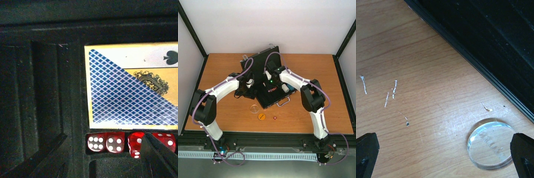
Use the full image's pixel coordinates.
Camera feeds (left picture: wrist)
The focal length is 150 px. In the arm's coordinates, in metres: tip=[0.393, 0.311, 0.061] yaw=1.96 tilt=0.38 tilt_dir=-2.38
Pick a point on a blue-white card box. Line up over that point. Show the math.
Blue-white card box: pixel (147, 85)
Where the gripper would land: (109, 128)
Offset right in the image ~ 0.029 m
Offset up in the image ~ 0.036 m
Image right, in the arm's axes = (cos(yaw), sin(yaw)) = (cos(1.96), sin(1.96)) = (-0.379, 0.925)
Image up, in the arm's axes = (-sin(yaw), cos(yaw)) = (-0.925, -0.379)
Move = offset right * image right + offset up * image up = 0.029 * (-0.379, 0.925) + 0.036 * (-0.925, -0.379) = (-0.044, 0.013) m
Goal = tip + move = (0.393, 0.311) + (-0.044, 0.013) = (0.349, 0.324) m
Length of the move = sqrt((-0.044)**2 + 0.013**2) = 0.046 m
Lined up to begin with (within 0.02 m)? 0.046 >= 0.02, so no
